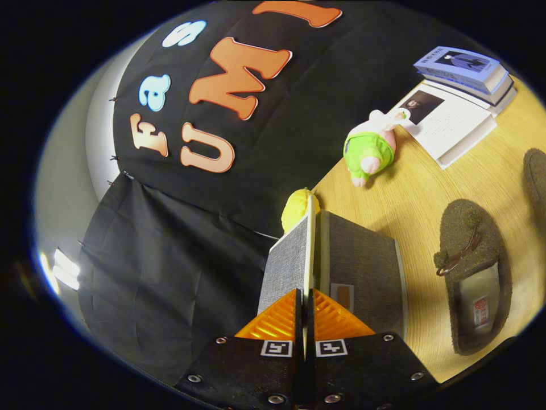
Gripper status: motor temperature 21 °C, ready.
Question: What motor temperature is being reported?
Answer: 21 °C

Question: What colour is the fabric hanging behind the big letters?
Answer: Black

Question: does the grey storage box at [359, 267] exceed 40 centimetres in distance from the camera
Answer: No.

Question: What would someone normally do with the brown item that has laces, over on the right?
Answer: Wear it on a foot

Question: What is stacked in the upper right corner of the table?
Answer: A small stack of books is there.

